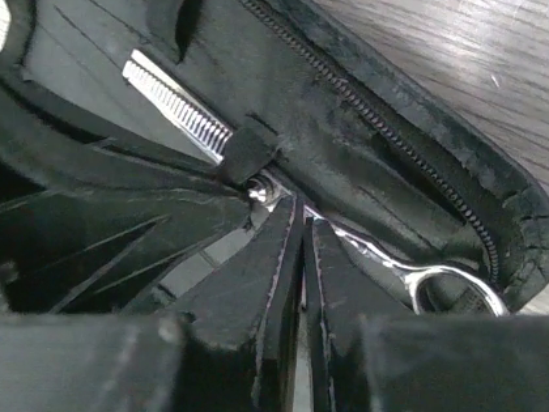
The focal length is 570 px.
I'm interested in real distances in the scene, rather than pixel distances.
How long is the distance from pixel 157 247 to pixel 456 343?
14.1cm

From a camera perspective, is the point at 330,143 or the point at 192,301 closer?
the point at 192,301

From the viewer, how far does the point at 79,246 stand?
144mm

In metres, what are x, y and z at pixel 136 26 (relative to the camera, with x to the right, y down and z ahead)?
(-0.050, -0.066, 0.206)

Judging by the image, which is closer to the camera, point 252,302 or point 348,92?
point 252,302

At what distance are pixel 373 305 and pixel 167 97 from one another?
0.139 meters

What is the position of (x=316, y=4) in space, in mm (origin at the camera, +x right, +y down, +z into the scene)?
(12, -58, 158)

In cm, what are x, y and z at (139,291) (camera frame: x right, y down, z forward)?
(-4.0, 2.5, 17.4)

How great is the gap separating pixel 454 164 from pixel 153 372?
0.118 meters

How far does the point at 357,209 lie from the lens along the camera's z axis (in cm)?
16.9

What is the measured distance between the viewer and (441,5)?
0.469 ft

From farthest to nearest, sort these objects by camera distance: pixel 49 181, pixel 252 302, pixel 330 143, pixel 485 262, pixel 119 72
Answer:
pixel 119 72
pixel 330 143
pixel 485 262
pixel 49 181
pixel 252 302

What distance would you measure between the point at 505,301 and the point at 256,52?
101 millimetres

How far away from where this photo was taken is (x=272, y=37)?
0.546 feet

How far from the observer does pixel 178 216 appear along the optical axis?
0.533ft

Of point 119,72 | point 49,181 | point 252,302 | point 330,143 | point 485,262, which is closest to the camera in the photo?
point 252,302

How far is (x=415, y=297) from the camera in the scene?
162mm

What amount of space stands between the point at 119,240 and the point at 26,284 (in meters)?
0.024

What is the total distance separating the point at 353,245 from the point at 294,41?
0.205 feet

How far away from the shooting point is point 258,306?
0.087 metres

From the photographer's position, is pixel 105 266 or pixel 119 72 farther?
pixel 119 72

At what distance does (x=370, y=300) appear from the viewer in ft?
0.293

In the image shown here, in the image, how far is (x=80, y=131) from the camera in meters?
0.141
